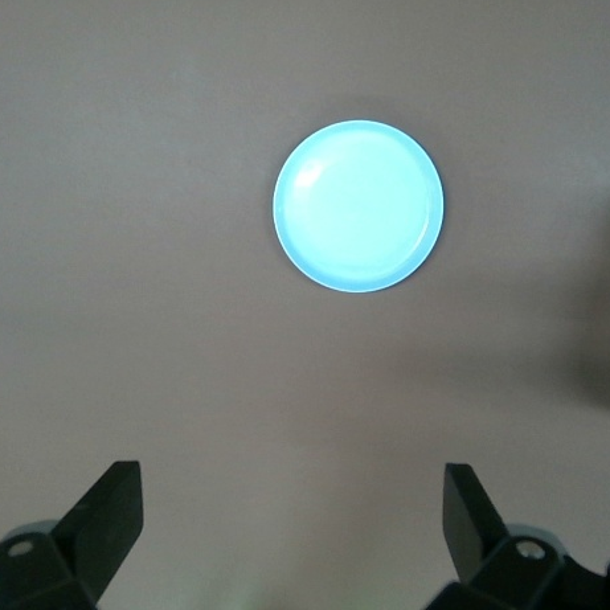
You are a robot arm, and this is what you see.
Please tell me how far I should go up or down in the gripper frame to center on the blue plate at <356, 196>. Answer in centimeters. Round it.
The gripper should go 14cm up.
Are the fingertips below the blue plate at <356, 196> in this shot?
Yes.
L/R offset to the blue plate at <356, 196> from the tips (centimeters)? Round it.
My estimate is 5cm right.
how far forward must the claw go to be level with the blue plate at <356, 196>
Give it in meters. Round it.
0.42m along the approach axis.
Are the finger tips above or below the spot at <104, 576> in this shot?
The finger tips appear above the spot at <104, 576> in the shot.
